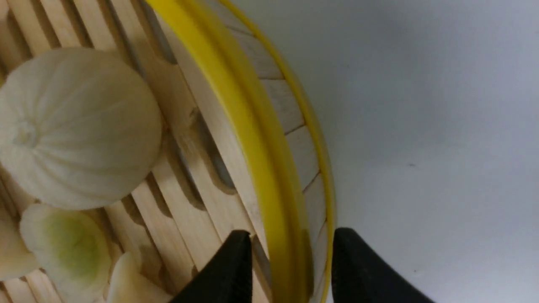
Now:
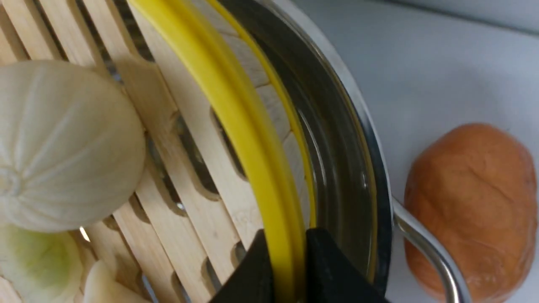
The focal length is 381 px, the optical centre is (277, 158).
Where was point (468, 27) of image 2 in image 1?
out of view
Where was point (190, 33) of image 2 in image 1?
moved
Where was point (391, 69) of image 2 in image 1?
out of view
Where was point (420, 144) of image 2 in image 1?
out of view
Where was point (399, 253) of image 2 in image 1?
out of view
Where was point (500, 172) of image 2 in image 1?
out of view
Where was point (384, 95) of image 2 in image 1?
out of view
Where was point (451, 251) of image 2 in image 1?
out of view
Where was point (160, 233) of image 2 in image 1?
moved
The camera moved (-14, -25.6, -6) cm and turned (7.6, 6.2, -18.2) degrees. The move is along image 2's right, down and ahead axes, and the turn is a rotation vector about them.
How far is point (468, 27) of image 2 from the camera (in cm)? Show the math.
Same point in image 1: out of view, so can't triangulate
Estimated depth ≈ 22.4 cm
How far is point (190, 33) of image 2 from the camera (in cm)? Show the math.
Same point in image 1: it moved, so can't triangulate
Estimated depth ≈ 7.5 cm
